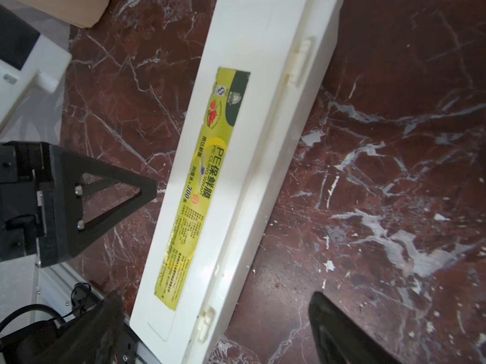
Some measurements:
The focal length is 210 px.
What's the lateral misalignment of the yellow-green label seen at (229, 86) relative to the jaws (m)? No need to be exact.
0.01 m to the right
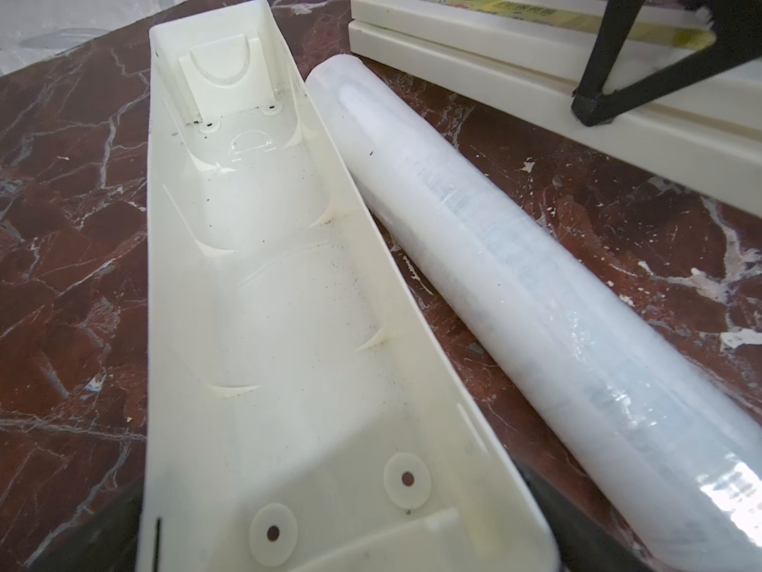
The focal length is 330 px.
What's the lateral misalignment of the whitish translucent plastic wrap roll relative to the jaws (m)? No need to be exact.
0.13 m to the right
